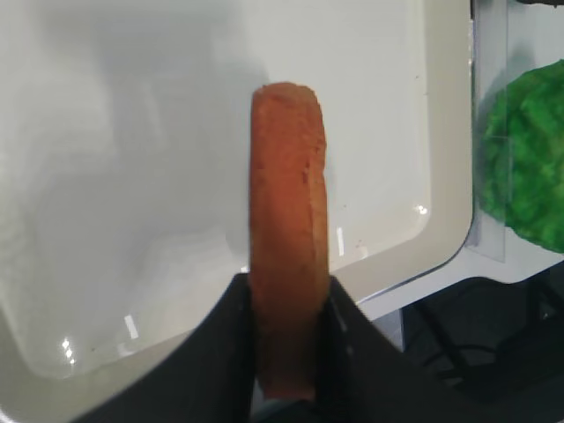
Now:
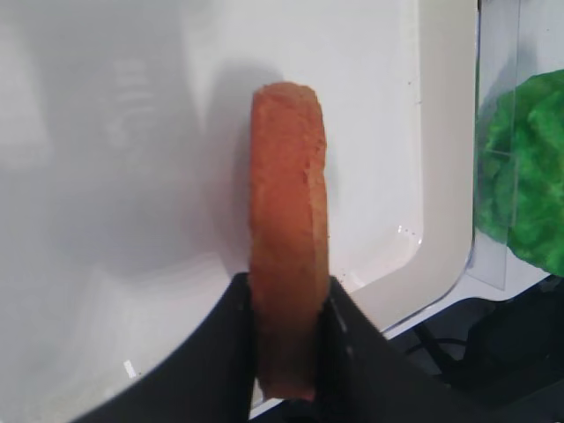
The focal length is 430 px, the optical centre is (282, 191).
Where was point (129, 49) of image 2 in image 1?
[193, 43]
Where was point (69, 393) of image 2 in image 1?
[135, 315]
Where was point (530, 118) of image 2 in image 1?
[523, 107]
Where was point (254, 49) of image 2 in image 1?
[286, 45]
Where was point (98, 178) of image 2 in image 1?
[166, 141]
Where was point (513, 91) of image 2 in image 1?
[509, 85]
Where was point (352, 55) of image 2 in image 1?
[366, 52]
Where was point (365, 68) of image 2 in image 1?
[377, 62]
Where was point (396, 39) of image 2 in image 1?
[403, 39]
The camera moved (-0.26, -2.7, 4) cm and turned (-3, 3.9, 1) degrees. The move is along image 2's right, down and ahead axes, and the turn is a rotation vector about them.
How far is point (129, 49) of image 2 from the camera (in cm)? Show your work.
Match in image 1: (193, 43)
Lens distortion: small
Without the rotation = (193, 43) rotated by (3, -3.9, -1) degrees = (157, 16)
Disparity in y = 16 - 49 = -33 px
Pixels from centre = 16 - 191 = -175 px
Depth = (focal length · move down - pixels from centre · move ahead) / disparity = (430 · (-2.7) - (-175) · 4) / (-33) = (-1161 - (-700)) / (-33) = -461 / (-33) = 14.0 cm
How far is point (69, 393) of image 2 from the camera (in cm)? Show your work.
Match in image 1: (135, 315)
Lens distortion: small
Without the rotation = (135, 315) rotated by (3, -3.9, -1) degrees = (106, 297)
Disparity in y = 297 - 393 = -96 px
Pixels from centre = 297 - 191 = 106 px
Depth = (focal length · move down - pixels from centre · move ahead) / disparity = (430 · (-2.7) - 106 · 4) / (-96) = (-1161 - 424) / (-96) = -1585 / (-96) = 16.5 cm
